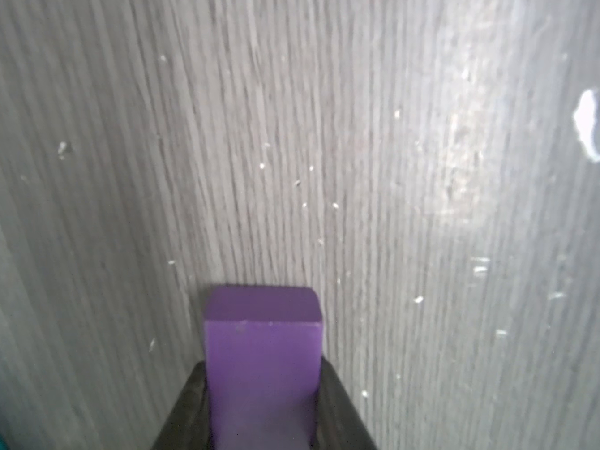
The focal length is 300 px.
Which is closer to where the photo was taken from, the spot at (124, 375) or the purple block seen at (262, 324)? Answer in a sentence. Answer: Measured from the camera, the closer of the spot at (124, 375) and the purple block seen at (262, 324) is the purple block seen at (262, 324).
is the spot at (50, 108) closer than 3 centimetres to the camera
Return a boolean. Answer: false
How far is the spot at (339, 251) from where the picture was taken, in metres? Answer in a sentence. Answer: The distance between the lens and the spot at (339, 251) is 0.084 metres.
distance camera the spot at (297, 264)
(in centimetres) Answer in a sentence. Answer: The distance from the camera to the spot at (297, 264) is 8.4 centimetres.
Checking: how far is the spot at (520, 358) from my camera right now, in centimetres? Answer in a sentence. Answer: The spot at (520, 358) has a depth from the camera of 9.9 centimetres.
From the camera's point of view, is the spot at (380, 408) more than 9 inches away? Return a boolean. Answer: false
